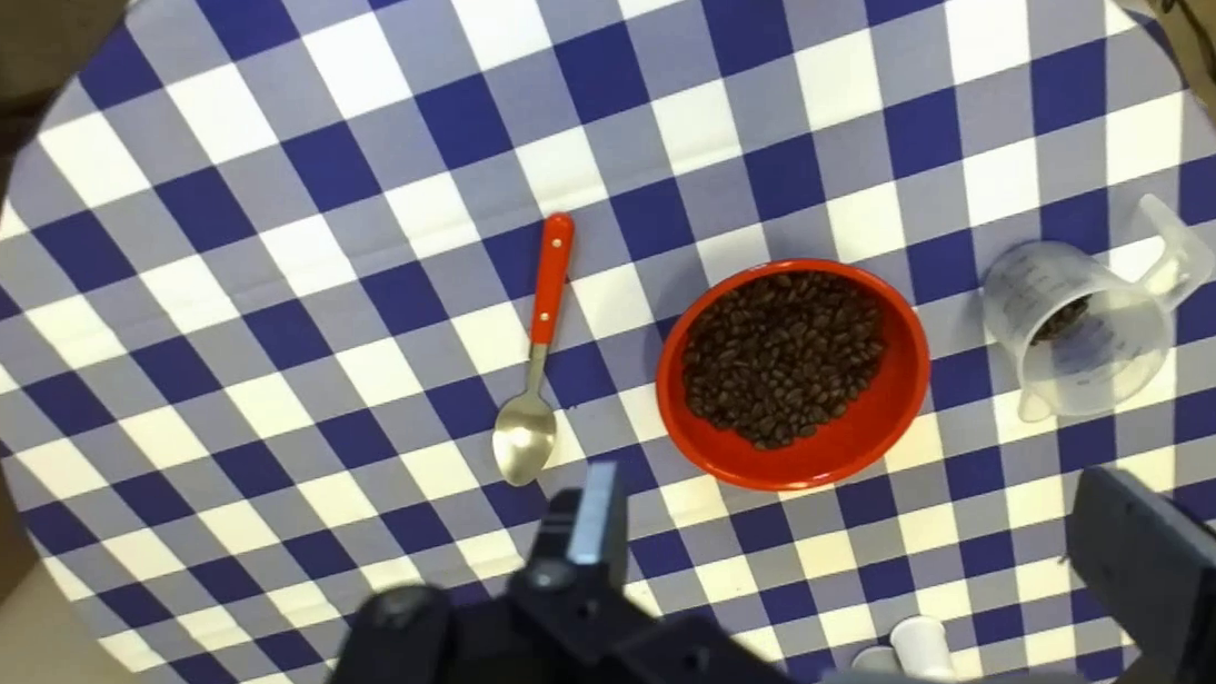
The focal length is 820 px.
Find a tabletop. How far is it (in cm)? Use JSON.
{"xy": [315, 367], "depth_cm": 53.2}
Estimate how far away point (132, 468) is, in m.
0.569
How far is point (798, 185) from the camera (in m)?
0.475
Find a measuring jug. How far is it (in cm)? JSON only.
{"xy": [1105, 363], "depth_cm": 50.1}
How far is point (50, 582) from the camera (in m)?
1.326
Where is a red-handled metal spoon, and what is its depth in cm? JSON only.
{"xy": [537, 355], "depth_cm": 52.6}
